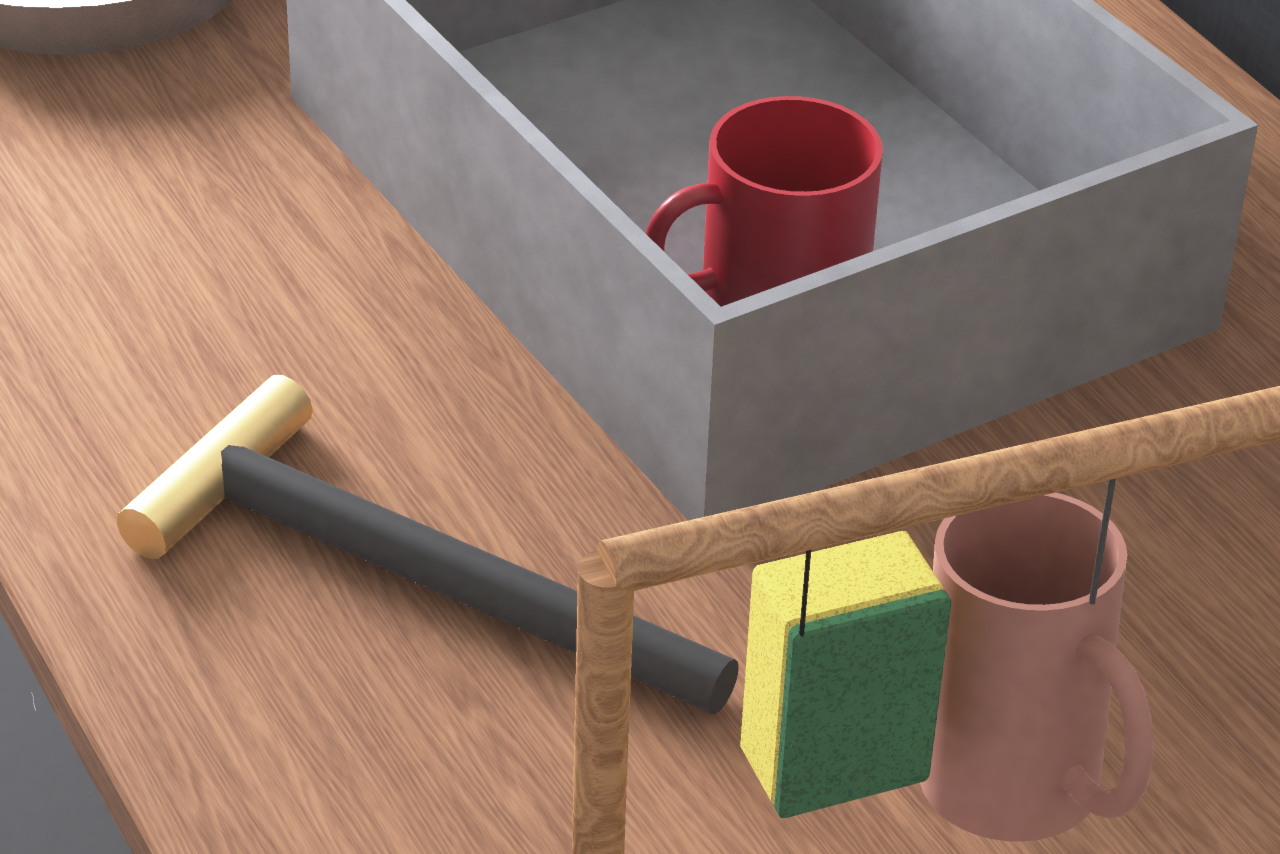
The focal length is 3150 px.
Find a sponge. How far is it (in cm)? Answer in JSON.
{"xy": [844, 673], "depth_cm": 106.2}
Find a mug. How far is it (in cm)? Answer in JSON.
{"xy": [1033, 673], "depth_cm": 110.0}
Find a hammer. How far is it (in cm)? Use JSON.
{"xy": [388, 541], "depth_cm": 136.4}
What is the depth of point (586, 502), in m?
1.421
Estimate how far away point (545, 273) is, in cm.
145.9
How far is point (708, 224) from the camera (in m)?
1.501
